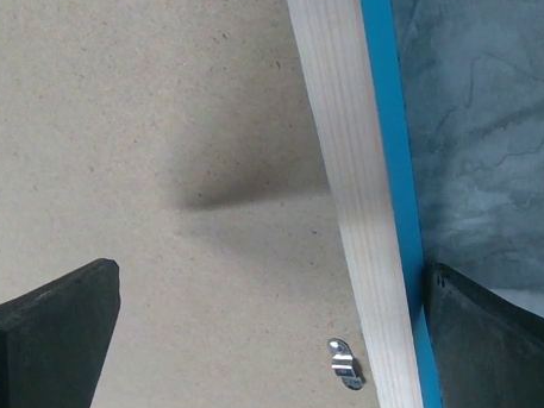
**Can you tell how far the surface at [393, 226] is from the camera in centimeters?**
12.6 cm

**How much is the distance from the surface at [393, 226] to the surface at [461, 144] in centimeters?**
2.6 cm

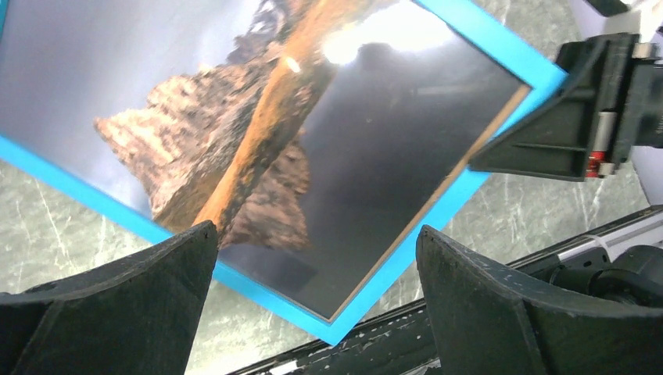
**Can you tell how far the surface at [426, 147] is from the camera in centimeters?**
27.9 cm

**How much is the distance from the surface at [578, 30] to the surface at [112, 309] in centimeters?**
77.2 cm

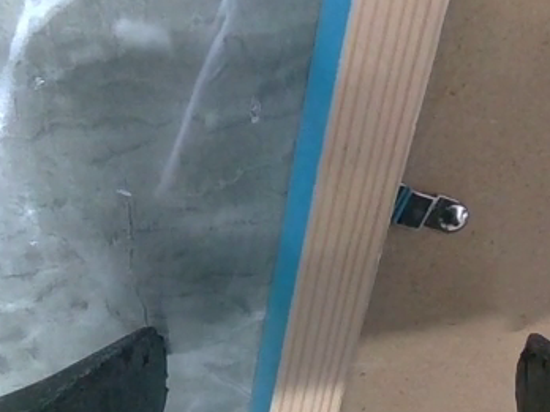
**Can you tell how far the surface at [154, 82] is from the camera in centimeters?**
12.6 cm

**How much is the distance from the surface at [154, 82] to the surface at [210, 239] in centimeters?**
3.4 cm

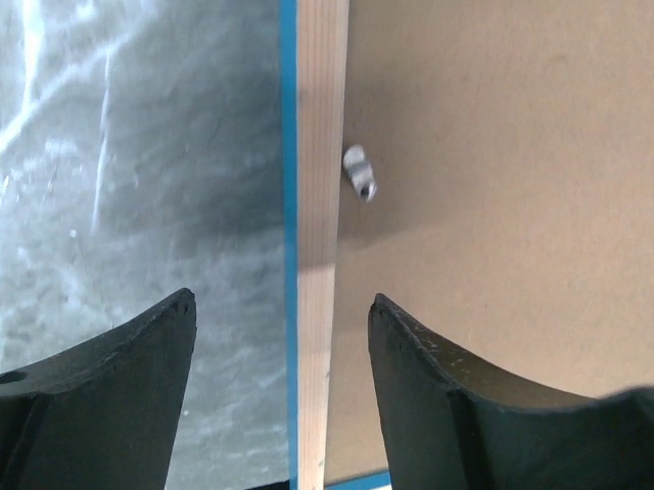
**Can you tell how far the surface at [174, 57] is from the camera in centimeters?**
12.6 cm

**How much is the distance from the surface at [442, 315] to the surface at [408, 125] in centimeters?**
10.1 cm

